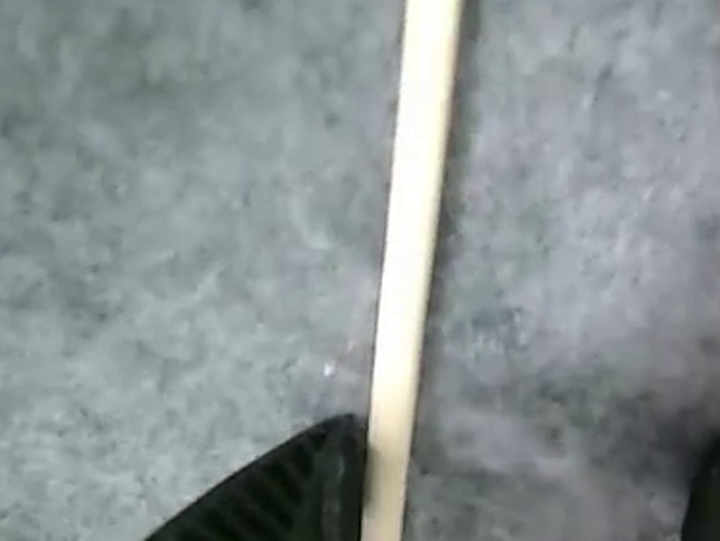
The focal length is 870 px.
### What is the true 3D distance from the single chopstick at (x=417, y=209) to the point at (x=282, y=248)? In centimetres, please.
They're about 1.9 centimetres apart.

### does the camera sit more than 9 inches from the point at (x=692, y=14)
No

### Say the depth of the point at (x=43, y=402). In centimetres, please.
That's 12.9 centimetres.

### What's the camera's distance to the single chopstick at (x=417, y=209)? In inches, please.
Looks like 4.4 inches.

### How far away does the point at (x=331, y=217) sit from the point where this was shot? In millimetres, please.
Somewhere near 113 millimetres.

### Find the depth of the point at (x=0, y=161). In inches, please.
4.6 inches or so.

